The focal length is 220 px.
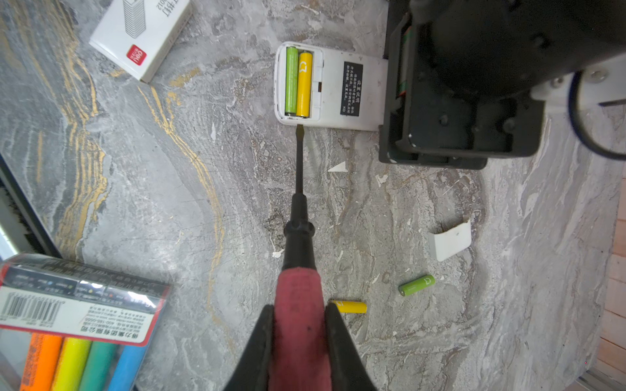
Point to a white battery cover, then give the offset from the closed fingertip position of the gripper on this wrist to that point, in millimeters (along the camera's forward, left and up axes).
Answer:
[450, 242], offset (153, -174, -4)

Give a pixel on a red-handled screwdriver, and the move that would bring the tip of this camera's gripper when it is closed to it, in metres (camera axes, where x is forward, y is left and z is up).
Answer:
[298, 291], offset (-0.012, -0.001, 0.015)

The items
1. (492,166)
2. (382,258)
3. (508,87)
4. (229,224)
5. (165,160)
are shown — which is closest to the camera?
(508,87)

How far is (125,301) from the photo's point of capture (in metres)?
0.156

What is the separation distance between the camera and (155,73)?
0.151 metres

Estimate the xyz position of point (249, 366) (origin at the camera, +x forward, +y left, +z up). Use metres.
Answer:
(0.063, 0.014, -0.047)

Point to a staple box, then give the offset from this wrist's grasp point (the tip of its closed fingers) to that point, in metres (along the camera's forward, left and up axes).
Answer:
(140,37), offset (0.039, 0.094, 0.139)

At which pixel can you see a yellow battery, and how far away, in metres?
(304,85), 0.162 metres

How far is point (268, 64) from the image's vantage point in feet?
0.561

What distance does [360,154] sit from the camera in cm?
20.7

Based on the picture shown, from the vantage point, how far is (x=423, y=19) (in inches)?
3.81

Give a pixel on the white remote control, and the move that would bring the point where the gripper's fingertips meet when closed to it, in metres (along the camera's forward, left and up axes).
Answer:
(333,85), offset (0.075, -0.029, 0.127)

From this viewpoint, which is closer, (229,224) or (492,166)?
(229,224)

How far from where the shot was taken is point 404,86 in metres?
0.110

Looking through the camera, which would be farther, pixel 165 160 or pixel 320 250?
pixel 320 250

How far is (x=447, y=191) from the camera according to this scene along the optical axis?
0.814 feet

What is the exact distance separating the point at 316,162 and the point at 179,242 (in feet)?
0.423

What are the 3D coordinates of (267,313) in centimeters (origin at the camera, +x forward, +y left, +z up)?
(8.6, 1.2, -4.5)

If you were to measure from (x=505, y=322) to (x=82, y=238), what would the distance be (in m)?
0.518

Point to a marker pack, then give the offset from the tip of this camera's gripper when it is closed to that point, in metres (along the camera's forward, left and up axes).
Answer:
(67,321), offset (0.052, 0.153, -0.032)

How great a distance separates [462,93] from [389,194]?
0.134 m

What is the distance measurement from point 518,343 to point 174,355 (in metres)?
0.495

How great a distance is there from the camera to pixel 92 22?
0.137m
